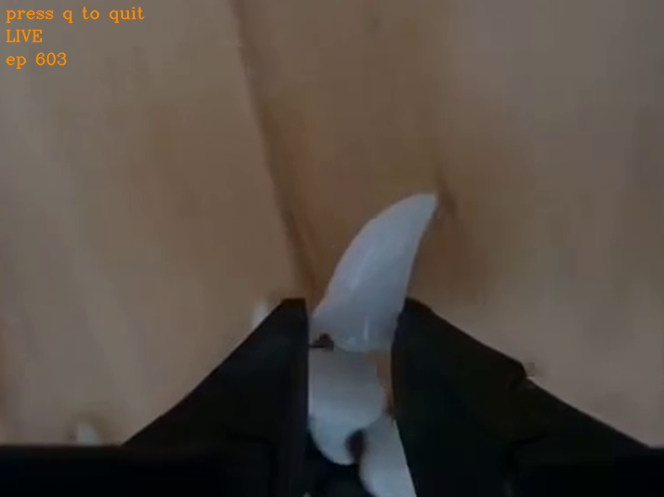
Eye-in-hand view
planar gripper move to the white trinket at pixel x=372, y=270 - 0.2 cm to the right; 1.2 cm up
